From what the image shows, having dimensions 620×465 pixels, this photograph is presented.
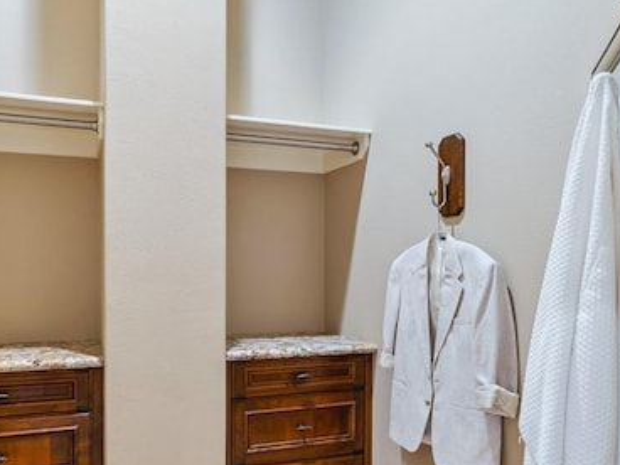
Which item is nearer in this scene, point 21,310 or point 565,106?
point 565,106

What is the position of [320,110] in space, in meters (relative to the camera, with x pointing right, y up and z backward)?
(0.04, 0.67, -2.78)

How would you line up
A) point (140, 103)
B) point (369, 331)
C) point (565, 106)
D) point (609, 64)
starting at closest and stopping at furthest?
1. point (609, 64)
2. point (565, 106)
3. point (140, 103)
4. point (369, 331)

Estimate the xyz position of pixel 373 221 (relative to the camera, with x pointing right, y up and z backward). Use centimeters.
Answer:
(27, 4, -226)

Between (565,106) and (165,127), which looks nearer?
(565,106)

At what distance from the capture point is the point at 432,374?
1772mm

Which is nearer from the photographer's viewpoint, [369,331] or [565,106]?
[565,106]

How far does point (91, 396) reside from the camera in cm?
164

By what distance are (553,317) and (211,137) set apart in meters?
1.33

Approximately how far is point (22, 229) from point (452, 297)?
6.05 ft

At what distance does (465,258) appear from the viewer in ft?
5.53

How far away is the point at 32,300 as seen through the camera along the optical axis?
2.03 metres

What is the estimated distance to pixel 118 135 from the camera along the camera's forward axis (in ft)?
5.54

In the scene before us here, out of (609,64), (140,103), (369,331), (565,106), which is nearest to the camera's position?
(609,64)

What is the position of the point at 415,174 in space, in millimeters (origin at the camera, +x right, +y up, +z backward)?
(400, 223, -2012)

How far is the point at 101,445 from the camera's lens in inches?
64.6

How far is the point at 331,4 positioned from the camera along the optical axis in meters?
2.75

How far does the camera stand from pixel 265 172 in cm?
258

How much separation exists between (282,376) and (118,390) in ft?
2.25

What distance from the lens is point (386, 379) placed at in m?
2.08

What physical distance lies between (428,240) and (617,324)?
93cm

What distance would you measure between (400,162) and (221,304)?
0.95 m

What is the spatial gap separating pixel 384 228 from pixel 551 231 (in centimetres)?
79
